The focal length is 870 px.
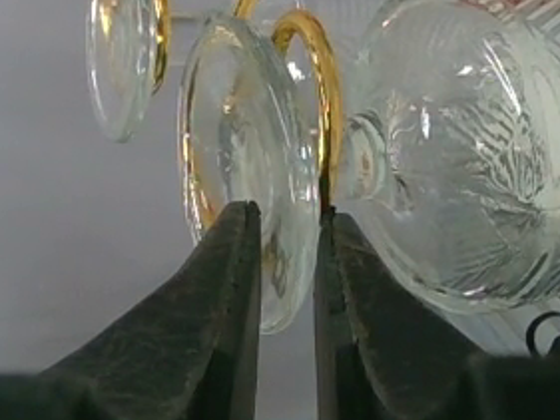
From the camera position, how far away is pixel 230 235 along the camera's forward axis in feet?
0.41

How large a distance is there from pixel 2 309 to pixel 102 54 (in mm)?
426

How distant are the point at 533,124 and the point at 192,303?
0.07 m

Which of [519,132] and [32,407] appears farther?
[519,132]

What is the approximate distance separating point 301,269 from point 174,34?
0.337 feet

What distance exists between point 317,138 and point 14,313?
544mm

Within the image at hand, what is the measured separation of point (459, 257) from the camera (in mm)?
148

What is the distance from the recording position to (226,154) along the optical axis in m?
0.16

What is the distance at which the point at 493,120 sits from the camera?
13.9 cm

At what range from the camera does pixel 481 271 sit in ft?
0.49

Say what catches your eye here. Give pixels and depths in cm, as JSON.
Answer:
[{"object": "gold hook", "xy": [327, 106], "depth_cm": 13.3}]

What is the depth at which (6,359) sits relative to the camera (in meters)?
0.66

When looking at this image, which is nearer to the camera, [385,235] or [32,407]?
[32,407]

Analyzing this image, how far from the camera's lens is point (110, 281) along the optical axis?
64.9cm

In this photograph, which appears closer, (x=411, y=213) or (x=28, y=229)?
(x=411, y=213)

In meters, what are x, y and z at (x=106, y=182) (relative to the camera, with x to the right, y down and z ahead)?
(-0.119, -0.020, 0.600)

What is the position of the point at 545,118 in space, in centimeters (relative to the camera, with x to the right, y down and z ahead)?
(4.2, -1.5, 13.7)

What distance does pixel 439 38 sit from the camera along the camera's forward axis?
14.5 centimetres
